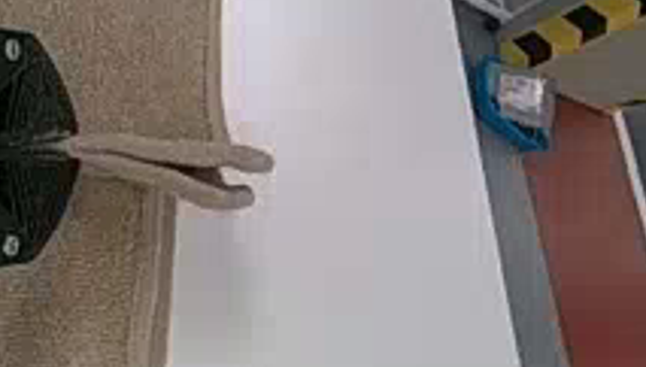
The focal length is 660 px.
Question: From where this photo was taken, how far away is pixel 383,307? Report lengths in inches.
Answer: 13.0

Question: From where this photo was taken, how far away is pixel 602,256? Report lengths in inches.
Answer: 94.7

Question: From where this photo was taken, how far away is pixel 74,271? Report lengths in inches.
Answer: 9.1

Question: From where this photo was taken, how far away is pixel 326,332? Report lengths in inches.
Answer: 11.8

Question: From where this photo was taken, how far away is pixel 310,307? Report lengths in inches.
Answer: 11.8

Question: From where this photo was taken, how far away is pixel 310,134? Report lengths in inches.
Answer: 13.1

